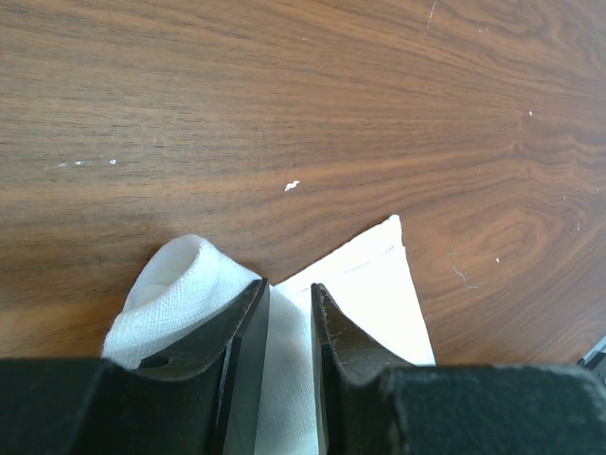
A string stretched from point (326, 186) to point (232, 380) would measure eleven centimetres.
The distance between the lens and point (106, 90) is twelve centimetres.
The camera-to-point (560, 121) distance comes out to thirty-eight centimetres.
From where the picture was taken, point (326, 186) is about eighteen centimetres away.
